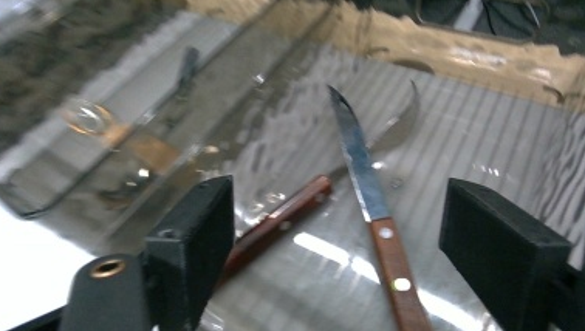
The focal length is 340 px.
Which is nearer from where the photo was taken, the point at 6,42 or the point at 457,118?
the point at 457,118

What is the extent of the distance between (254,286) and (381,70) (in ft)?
0.65

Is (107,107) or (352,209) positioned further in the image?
(107,107)

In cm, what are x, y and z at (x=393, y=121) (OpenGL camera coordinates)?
(7.4, 3.2, -24.4)

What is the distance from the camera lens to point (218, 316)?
18.2 centimetres

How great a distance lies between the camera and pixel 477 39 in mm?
245

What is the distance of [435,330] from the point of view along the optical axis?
16.1 cm

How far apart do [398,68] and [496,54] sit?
71mm

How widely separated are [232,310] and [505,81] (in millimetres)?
247

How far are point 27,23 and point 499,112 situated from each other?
1.193ft

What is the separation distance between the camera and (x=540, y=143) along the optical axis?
0.22m

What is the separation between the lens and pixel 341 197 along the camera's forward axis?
21.3 centimetres

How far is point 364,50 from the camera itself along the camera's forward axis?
28.8cm

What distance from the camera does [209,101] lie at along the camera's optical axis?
0.20 metres

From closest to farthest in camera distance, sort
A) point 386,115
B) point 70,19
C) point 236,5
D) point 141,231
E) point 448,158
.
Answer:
point 141,231, point 448,158, point 386,115, point 70,19, point 236,5

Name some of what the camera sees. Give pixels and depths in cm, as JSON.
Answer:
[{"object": "knife", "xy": [379, 220], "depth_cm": 18.6}]

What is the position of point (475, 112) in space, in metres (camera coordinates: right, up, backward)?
(0.133, 0.039, -0.239)

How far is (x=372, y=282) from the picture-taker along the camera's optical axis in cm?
17.9
